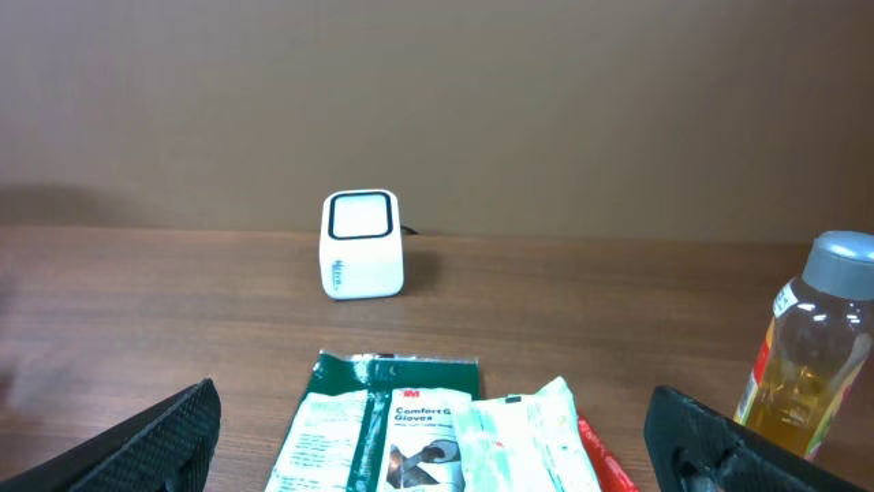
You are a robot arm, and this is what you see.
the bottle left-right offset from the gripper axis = 7.9 inches to the right
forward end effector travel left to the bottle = 4.6 inches
